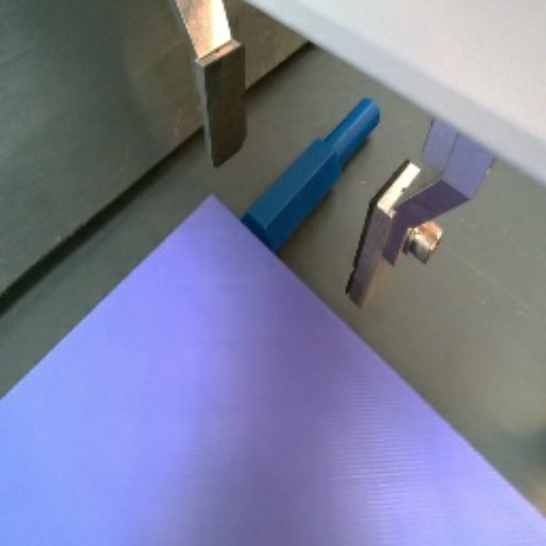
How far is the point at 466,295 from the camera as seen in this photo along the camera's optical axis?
157 mm

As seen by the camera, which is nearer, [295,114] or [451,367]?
[451,367]

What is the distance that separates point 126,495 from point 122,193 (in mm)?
136

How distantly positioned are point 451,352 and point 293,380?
0.10 metres

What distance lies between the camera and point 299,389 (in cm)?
8.4

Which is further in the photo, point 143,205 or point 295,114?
point 295,114

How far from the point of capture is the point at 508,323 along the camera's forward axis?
15.1cm

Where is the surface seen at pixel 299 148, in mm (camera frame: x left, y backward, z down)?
(-20, -205, -59)

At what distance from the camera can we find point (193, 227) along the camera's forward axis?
0.11m

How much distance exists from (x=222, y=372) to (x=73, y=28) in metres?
0.16

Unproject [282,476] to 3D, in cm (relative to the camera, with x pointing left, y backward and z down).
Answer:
(-0.4, -7.5, 3.4)

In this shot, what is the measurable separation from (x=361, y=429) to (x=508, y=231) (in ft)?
0.49

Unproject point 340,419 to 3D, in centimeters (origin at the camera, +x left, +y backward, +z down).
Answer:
(-1.8, -8.0, 2.6)

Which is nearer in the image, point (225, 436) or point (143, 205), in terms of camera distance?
point (225, 436)

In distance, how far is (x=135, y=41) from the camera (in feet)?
0.59

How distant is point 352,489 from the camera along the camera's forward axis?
0.241 feet

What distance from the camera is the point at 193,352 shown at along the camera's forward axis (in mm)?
88

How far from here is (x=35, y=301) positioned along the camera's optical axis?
161 mm

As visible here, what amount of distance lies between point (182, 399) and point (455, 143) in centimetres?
8.7

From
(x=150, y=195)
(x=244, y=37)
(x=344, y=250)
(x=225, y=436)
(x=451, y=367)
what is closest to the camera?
(x=225, y=436)

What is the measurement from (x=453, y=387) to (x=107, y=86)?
198 mm

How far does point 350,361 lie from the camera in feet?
0.28

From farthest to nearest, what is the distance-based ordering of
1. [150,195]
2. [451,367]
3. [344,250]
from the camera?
[150,195]
[344,250]
[451,367]
